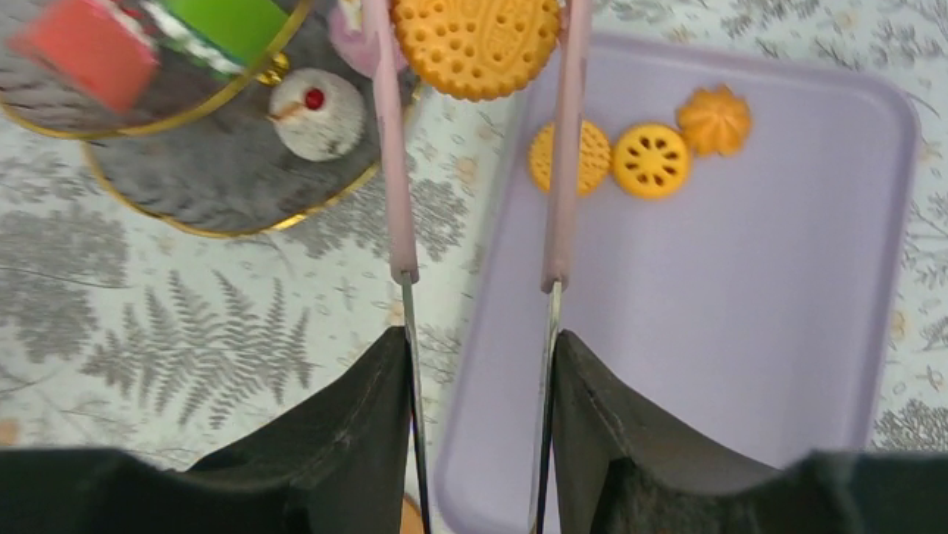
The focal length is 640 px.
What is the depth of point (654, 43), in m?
0.377
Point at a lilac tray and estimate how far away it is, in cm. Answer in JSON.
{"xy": [732, 290], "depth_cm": 35.8}
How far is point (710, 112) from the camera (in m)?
0.363
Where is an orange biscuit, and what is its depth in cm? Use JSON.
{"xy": [476, 8], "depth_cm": 16.3}
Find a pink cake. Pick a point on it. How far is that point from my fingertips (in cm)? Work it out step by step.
Where the fingertips would meet: pixel (481, 343), depth ≈ 14.9 cm
Pink cake: pixel (83, 37), depth ≈ 26.7 cm
Ahead = object depth − fingertip depth = 26.7 − 14.9 = 11.8 cm
Right of the fingertips ≈ -17.0 cm
Down from the fingertips ≈ -11.5 cm
Distance = √(ahead² + right² + down²) = √(11.8² + (-17.0)² + (-11.5)²) = 23.7 cm
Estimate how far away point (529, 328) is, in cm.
37.0
